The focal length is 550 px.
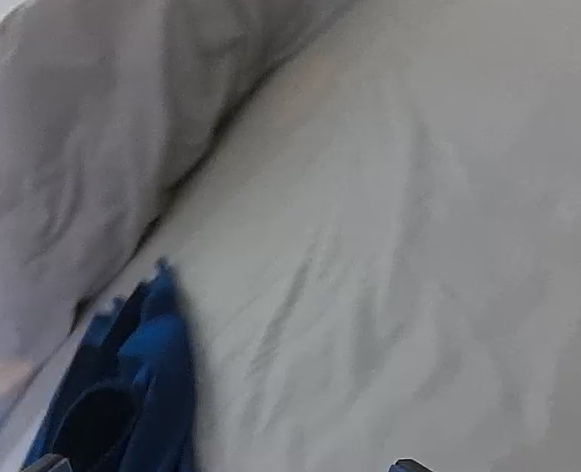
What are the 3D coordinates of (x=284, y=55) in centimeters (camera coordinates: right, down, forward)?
(-0.4, -22.2, 67.7)

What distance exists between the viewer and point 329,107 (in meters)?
0.493

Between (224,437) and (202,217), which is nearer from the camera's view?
(224,437)

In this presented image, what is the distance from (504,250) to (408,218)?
0.076 meters

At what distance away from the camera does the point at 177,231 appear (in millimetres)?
593

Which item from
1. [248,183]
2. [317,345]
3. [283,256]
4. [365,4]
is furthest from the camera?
[365,4]

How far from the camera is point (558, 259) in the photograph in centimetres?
21.0

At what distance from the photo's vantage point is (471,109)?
325mm

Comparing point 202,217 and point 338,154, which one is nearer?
point 338,154

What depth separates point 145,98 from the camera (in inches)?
25.00

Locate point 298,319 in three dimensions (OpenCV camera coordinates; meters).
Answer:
(0.004, 0.047, 0.324)

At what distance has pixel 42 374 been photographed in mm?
668

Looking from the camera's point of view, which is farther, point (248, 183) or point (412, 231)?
point (248, 183)

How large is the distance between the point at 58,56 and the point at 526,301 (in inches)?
24.31

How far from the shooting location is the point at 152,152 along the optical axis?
0.635 metres

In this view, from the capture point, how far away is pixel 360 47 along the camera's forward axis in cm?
53.2

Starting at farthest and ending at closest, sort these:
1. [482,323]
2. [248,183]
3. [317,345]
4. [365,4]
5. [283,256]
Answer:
[365,4] > [248,183] > [283,256] > [317,345] > [482,323]

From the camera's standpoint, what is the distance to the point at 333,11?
64.7 centimetres

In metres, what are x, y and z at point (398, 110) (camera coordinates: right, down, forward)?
(0.077, -0.090, 0.394)

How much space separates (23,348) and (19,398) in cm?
8.8

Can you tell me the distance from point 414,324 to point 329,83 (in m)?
0.340

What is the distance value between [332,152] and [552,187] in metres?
0.215

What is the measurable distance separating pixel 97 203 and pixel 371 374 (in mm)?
474
